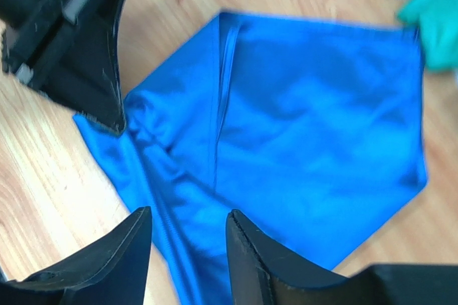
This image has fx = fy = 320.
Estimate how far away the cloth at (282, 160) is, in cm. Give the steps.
Physical size: about 23.2 cm
Edge pixels: (194, 35), (348, 253)
Apparent size = sqrt((348 - 194)^2 + (253 - 35)^2) = 267 px
Distance = focal length * physical size / apparent size = 320 * 23.2 / 267 = 27.8 cm
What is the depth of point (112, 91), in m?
0.244
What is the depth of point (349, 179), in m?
0.274
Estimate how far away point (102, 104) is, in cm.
24.5
